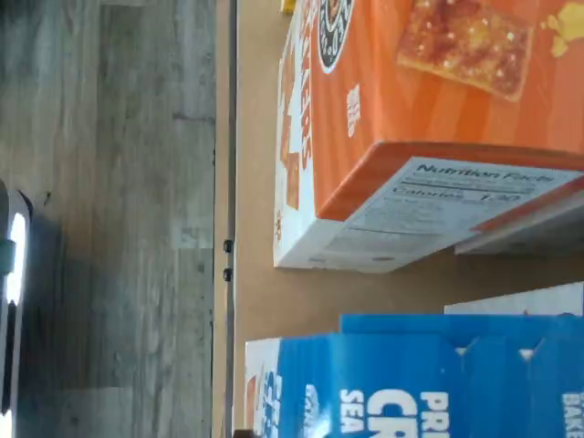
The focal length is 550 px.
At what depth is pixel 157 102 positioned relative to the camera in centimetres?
110.2

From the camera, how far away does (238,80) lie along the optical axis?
361 mm

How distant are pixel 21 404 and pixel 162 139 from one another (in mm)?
537

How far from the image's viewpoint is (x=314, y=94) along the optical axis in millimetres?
216

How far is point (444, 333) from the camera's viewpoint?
125 mm

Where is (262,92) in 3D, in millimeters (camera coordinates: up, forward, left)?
(89, 361, 25)

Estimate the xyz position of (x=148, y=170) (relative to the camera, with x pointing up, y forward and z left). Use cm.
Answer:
(11.4, 106.8, 29.4)

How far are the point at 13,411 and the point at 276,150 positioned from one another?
1.895 ft

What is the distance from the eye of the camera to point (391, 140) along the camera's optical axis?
0.14 metres

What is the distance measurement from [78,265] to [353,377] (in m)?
0.98

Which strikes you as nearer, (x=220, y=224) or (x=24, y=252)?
(x=24, y=252)

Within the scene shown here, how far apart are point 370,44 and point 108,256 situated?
0.95 meters

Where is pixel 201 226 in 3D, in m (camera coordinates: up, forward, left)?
(0.004, 1.062, 0.191)

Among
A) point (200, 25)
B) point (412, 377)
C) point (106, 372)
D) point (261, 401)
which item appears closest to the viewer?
point (412, 377)

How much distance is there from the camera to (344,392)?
0.12m

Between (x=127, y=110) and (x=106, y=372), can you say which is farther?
(x=127, y=110)

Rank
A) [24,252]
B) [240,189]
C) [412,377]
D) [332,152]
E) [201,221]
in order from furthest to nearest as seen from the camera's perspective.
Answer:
[201,221], [24,252], [240,189], [332,152], [412,377]

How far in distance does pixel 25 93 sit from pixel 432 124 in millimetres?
1105

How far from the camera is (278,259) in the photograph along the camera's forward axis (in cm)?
31.3

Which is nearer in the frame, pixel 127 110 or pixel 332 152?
pixel 332 152

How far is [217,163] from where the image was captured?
1035 mm

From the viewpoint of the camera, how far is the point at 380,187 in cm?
16.8

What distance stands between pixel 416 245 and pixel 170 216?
862mm
